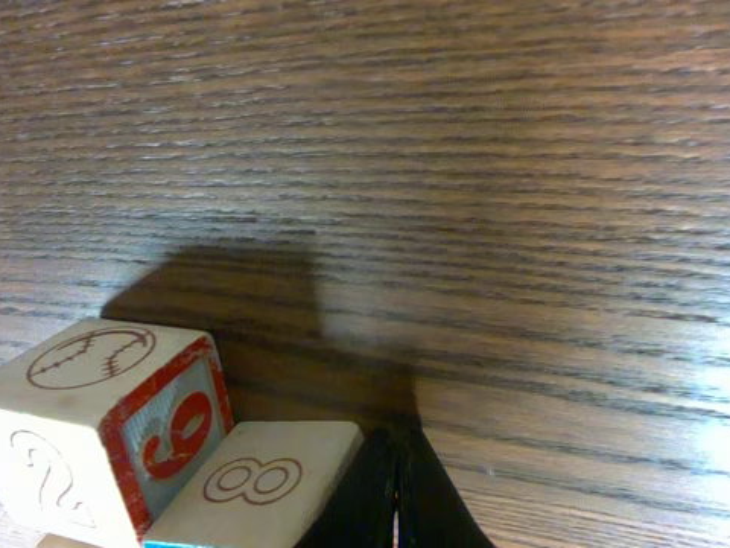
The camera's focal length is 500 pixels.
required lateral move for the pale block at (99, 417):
left
